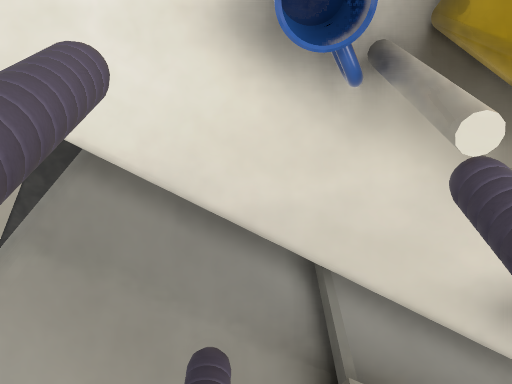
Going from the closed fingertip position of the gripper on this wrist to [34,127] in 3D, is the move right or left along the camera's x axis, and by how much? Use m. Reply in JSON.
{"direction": "left", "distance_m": 0.038}

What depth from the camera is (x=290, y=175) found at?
0.385 metres

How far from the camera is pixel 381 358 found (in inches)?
22.01

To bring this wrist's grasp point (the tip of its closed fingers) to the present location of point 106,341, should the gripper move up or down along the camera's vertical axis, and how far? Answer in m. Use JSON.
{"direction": "down", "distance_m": 0.117}

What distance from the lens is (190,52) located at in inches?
13.09

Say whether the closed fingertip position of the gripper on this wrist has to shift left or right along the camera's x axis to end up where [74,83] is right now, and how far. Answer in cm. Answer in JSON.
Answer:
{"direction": "left", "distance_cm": 3.8}

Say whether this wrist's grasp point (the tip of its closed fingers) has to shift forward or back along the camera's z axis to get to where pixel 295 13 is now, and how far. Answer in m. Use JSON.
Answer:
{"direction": "forward", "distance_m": 0.173}

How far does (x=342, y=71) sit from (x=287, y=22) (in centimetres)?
6.1

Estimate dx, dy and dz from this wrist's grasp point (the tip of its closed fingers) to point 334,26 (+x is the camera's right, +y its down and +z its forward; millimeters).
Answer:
(53, -121, 155)

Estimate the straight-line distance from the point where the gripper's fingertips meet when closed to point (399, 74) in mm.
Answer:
171

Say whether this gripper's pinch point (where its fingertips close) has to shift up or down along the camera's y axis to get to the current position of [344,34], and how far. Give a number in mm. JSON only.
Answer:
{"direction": "up", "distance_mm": 106}

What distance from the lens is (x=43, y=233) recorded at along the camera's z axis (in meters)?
0.418

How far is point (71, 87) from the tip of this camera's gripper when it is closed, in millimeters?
71

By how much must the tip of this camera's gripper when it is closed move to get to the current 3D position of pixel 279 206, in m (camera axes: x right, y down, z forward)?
(0.021, 0.005, 0.260)

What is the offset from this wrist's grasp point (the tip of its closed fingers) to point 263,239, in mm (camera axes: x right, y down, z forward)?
(10, 61, 492)

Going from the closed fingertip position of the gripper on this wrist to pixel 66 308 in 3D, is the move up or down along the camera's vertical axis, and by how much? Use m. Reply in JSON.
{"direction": "down", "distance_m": 0.091}

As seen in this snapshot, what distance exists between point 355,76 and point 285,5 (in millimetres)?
79

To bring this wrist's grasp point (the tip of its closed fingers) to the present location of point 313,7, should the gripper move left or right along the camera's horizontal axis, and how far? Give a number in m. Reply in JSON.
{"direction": "right", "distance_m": 0.041}

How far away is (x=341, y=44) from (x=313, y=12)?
0.218 feet

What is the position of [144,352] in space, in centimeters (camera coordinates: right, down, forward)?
(-9.6, 13.9, 37.5)
